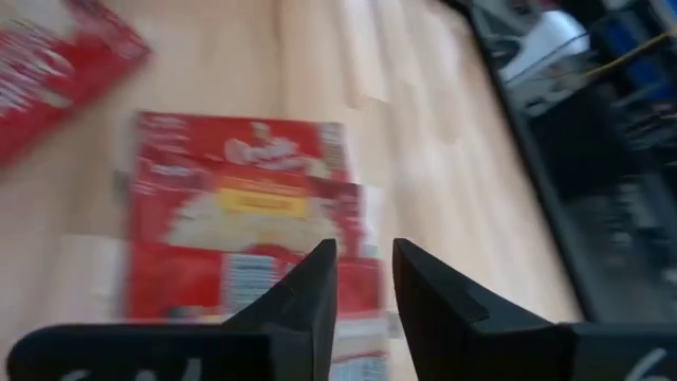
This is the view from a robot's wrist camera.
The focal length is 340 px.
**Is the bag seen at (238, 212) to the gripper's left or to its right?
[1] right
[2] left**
[2] left

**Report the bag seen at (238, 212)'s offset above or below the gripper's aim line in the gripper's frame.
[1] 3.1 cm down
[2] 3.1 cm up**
[1] 3.1 cm down

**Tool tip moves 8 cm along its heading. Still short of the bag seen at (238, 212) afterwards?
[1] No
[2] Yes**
[2] Yes

